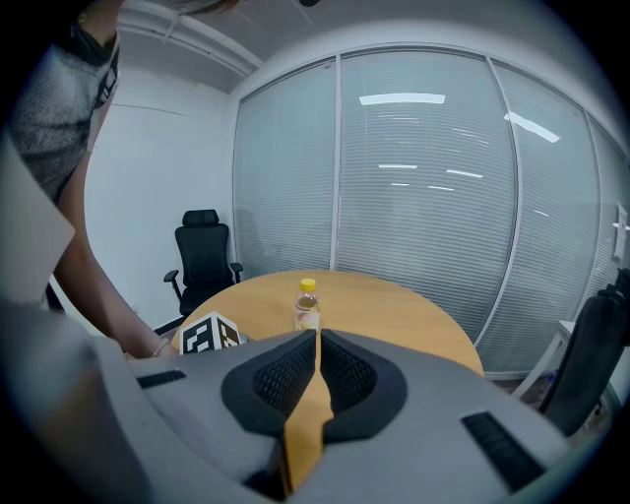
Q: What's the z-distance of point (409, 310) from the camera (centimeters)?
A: Close to 52.5 centimeters.
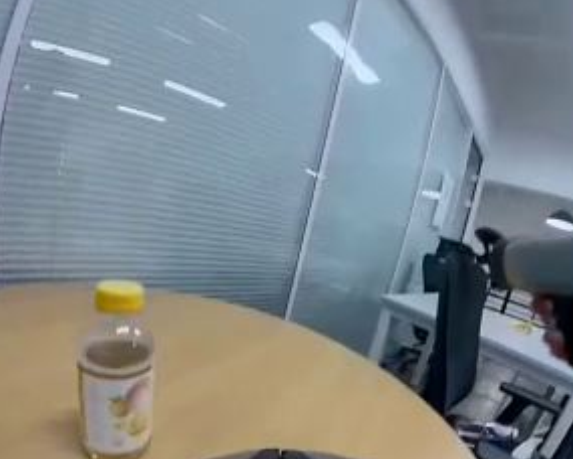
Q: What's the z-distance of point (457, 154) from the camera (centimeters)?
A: Close to 264.9 centimeters.
